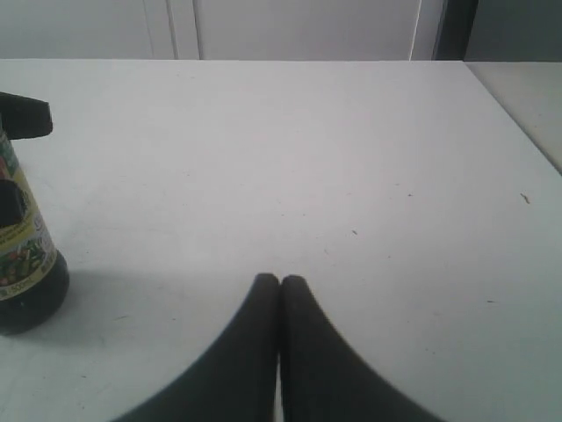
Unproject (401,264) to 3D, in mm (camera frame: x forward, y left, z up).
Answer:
(337, -95, -55)

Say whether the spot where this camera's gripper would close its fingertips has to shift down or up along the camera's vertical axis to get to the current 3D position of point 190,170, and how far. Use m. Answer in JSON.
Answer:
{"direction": "up", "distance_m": 0.054}

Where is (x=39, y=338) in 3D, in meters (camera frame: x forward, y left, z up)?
(0.289, 0.159, -0.096)

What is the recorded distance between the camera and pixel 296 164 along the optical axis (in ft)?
1.478

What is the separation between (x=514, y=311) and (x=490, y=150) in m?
0.216

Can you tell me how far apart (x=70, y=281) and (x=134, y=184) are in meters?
0.125

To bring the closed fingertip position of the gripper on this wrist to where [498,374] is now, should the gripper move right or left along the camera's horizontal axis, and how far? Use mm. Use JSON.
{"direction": "right", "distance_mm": 133}

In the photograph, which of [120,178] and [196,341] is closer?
[196,341]

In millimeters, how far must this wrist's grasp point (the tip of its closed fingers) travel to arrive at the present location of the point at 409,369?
185

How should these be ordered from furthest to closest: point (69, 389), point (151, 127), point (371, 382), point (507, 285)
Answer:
point (151, 127) → point (507, 285) → point (69, 389) → point (371, 382)

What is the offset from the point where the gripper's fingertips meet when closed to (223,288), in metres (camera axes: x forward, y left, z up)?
(0.199, 0.041, -0.039)

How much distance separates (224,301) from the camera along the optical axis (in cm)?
31.1

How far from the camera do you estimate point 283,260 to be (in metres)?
0.341

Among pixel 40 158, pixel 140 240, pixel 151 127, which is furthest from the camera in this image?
pixel 151 127

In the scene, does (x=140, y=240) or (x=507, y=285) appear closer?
(x=507, y=285)

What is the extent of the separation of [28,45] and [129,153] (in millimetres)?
896

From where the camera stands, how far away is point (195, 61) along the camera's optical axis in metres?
0.691

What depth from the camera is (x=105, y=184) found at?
0.427m

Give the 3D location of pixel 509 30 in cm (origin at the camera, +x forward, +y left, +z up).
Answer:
(89.3, -47.0, 33.1)

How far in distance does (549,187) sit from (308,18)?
780 mm

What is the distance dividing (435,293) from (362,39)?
87.3 cm

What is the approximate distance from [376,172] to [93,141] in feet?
1.034

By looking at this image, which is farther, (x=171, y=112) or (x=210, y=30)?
(x=210, y=30)

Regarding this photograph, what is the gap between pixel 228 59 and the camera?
113.2 centimetres

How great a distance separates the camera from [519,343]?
0.282 meters

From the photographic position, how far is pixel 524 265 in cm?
33.4

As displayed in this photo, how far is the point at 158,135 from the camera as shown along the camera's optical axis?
50.2 cm
